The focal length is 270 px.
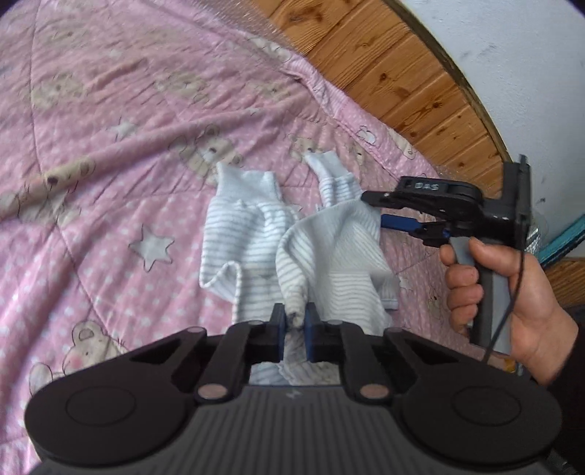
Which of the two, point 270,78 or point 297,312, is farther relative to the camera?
point 270,78

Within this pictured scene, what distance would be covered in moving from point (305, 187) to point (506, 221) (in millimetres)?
203

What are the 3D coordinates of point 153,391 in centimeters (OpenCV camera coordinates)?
(-3.6, 3.6, 5.6)

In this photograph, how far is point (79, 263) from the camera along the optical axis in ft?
0.38

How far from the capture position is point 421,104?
1.383 ft

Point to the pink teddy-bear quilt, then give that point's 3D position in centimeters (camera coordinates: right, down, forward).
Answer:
[110, 146], at (-12.7, -7.1, 14.7)

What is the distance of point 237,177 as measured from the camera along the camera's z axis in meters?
0.21

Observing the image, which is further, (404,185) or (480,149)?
(480,149)

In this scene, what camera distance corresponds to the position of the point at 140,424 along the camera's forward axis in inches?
1.75

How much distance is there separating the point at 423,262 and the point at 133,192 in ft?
1.27

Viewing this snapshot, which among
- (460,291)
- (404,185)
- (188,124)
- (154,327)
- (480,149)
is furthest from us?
(480,149)

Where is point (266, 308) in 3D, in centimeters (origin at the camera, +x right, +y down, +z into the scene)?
(-1.7, 3.5, 16.1)

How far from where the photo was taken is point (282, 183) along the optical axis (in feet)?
0.83

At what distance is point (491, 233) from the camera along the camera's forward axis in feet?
0.70

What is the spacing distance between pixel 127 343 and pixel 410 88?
1.750 ft

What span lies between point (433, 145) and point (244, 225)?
487 mm

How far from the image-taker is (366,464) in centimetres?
3.9

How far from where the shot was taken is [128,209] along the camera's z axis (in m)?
0.15
